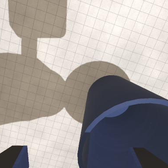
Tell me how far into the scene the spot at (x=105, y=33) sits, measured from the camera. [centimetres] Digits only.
16.5
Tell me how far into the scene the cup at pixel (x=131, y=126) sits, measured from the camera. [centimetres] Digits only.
16.8
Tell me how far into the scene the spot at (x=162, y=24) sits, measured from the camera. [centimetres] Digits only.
16.5
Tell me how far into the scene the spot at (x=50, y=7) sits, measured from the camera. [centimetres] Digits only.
15.5
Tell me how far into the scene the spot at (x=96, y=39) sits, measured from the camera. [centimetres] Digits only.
16.6
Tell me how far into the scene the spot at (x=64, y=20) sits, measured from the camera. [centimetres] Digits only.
15.9
